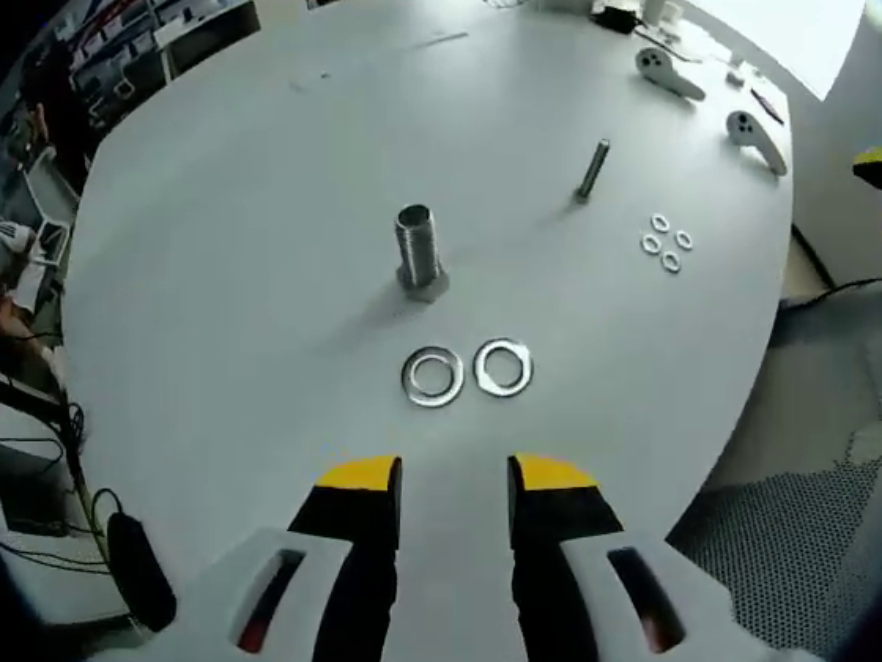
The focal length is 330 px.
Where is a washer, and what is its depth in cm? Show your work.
Pixel: (500, 344)
Edges: (473, 367), (531, 367)
Size in pixels = 531 - 473 = 58 px
Physical size ≈ 3.4 cm
Distance from the camera = focal length * physical size / size in pixels = 330 * 3.4 / 58 = 19.3 cm
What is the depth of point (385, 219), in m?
0.23
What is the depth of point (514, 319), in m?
0.20
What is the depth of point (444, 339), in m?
0.19
